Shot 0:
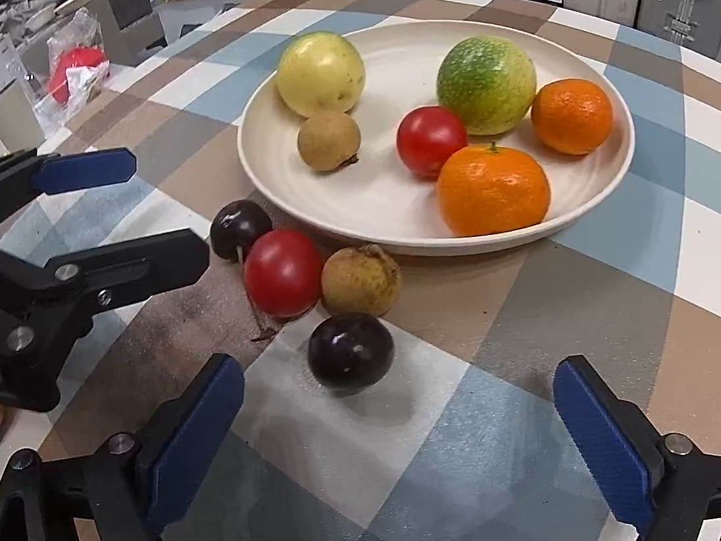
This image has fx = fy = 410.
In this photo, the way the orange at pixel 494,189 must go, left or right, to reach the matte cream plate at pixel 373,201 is left.
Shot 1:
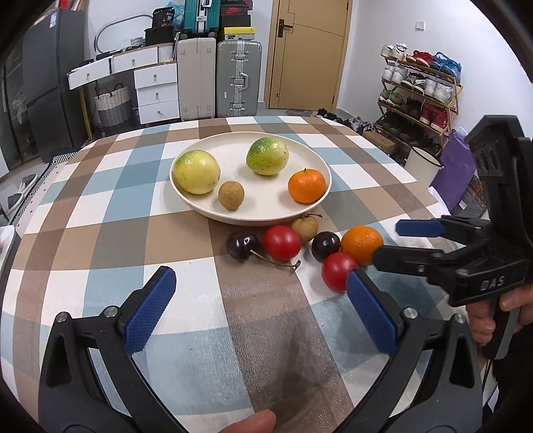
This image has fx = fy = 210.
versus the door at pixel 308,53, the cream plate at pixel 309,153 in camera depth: closer
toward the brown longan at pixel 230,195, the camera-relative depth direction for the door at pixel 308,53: closer
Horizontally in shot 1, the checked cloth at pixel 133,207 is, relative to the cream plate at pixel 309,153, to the left.
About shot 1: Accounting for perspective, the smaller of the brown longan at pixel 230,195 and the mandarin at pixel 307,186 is the brown longan.
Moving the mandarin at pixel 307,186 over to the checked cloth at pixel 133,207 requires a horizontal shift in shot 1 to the left.
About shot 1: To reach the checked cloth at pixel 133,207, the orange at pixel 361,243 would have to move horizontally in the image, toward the left.
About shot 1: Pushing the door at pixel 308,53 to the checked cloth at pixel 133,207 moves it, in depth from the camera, closer
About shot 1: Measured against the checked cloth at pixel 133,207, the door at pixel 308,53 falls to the right in the image.
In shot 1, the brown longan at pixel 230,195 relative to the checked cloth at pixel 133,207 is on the right.
